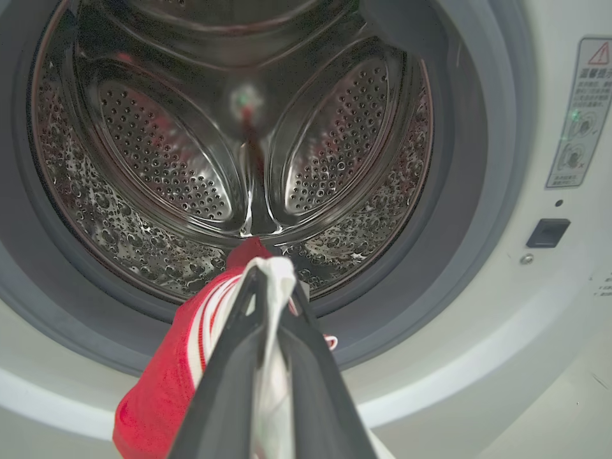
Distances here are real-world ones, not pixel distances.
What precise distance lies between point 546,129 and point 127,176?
0.572 metres

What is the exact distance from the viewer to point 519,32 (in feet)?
0.456

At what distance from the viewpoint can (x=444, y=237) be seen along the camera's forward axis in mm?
218

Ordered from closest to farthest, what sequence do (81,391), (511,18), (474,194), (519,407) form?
(511,18)
(474,194)
(81,391)
(519,407)

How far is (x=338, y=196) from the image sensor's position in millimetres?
594

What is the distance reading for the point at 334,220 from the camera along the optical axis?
588 millimetres

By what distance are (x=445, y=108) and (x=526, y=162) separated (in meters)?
0.054

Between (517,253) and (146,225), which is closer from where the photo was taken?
(517,253)

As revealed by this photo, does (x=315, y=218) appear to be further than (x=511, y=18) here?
Yes

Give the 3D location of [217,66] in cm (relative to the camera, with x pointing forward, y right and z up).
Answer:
(44.4, -12.7, 23.4)

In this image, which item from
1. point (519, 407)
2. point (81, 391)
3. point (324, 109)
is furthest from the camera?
point (324, 109)

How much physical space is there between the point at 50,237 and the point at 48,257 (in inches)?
0.74

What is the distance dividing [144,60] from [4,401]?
43.8 cm

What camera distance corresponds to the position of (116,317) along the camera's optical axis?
0.783 ft

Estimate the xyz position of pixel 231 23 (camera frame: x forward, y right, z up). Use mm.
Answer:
(404, -96, 268)

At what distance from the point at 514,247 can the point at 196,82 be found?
446 millimetres

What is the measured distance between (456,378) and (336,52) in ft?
1.408

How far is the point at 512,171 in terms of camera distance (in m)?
0.184

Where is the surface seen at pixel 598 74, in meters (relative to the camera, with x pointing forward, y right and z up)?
(0.156, 0.139, 0.074)

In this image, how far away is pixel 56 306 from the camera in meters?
0.200

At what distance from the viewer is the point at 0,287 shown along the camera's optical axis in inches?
7.07

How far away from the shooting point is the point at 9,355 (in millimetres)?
212
